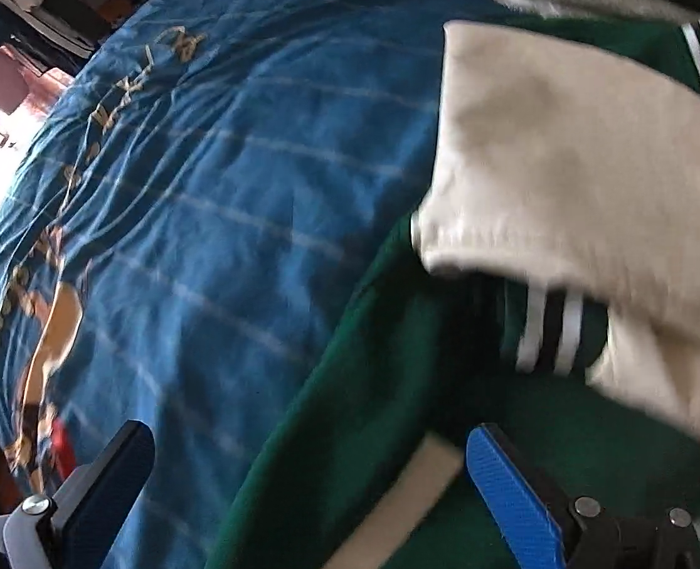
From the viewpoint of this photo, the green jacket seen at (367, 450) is 7 in away.
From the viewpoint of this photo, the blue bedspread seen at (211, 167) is 11 in away.
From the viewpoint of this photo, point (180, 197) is 11 in away.
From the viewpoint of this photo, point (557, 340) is 7 in away.
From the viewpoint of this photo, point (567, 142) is 7 in away.
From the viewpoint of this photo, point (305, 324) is 9 in away.
